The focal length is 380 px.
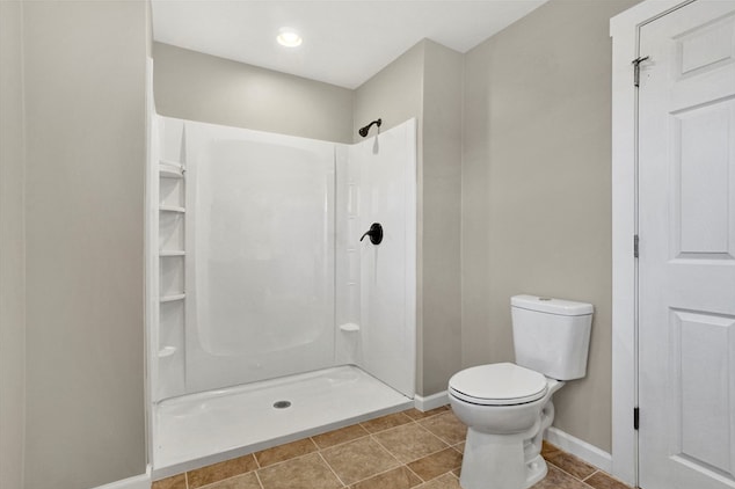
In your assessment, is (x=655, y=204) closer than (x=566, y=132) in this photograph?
Yes

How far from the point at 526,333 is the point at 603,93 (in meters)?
1.15

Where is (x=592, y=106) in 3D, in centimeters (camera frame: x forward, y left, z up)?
(177, -104, 64)

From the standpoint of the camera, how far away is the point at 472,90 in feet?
8.03

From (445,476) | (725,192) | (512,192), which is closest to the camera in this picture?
(725,192)

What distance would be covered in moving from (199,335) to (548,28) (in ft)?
8.86

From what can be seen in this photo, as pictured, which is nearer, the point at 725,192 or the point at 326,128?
the point at 725,192

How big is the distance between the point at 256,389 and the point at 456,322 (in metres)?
1.41

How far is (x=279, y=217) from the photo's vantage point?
2768 millimetres

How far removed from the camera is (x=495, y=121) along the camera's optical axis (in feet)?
7.46

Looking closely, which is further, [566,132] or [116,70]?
[566,132]

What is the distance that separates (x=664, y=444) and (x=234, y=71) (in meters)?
3.13

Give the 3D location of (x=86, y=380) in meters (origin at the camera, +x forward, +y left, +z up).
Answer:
(1.48, 1.08, -0.52)

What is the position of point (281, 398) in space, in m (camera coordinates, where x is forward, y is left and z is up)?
(2.48, 0.56, -0.99)

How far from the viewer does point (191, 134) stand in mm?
2476

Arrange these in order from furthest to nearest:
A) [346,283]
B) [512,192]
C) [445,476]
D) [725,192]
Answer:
1. [346,283]
2. [512,192]
3. [445,476]
4. [725,192]

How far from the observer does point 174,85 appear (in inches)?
98.8

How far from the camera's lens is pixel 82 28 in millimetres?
1459

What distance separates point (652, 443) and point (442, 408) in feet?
3.63

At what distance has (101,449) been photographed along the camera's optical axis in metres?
1.50

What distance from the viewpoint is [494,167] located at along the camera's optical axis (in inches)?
89.6

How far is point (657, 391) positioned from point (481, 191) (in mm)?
1314

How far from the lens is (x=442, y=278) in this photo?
2431 millimetres
